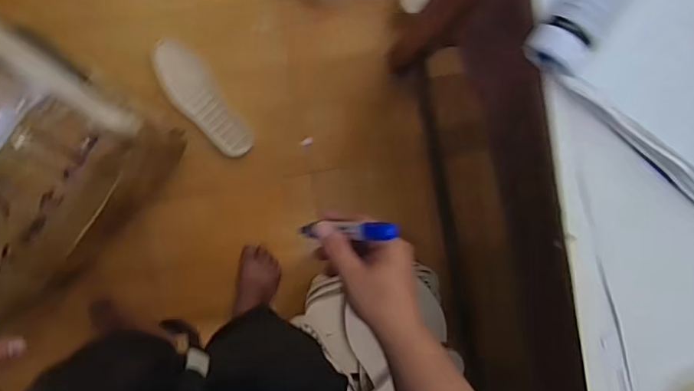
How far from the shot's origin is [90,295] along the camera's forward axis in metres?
1.21

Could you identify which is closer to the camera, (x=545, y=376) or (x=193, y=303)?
(x=545, y=376)

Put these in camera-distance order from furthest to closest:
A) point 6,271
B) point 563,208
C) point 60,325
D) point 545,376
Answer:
1. point 60,325
2. point 6,271
3. point 545,376
4. point 563,208

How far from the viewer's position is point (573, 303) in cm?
55.9

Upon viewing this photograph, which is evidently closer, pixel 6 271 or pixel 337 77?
pixel 6 271

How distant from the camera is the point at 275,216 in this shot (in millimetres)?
1232

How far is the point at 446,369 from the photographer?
0.44m

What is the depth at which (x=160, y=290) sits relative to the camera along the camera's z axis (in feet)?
3.87

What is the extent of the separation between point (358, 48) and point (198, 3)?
0.36 meters

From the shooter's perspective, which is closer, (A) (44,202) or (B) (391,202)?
(A) (44,202)

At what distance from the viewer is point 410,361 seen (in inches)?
17.86

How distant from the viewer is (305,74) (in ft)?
4.01

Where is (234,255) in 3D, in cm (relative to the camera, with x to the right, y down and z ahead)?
(-25.6, 13.9, 121.7)

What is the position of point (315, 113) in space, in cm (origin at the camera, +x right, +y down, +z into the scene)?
(-7.1, -17.9, 122.3)

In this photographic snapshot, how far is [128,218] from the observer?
1161mm

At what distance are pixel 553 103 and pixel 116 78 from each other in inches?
41.13

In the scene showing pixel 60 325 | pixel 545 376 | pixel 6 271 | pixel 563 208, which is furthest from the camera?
pixel 60 325

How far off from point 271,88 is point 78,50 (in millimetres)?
441

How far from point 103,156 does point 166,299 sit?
47.6 cm

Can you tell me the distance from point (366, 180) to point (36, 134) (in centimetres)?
67.1

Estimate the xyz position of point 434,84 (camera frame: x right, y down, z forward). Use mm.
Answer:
(174, -216, 1090)

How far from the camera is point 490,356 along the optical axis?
1291 mm

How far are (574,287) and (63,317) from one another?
1077 mm
